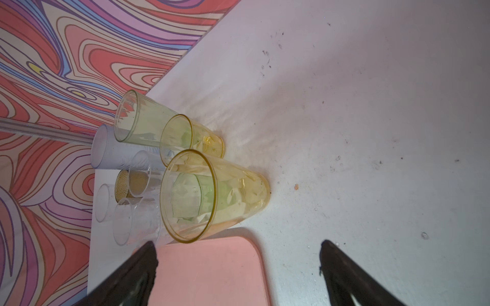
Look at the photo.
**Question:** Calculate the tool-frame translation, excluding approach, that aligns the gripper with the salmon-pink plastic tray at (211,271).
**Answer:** 3.8cm to the left, 22.1cm down

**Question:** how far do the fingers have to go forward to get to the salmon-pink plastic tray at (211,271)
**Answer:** Approx. 11.9cm

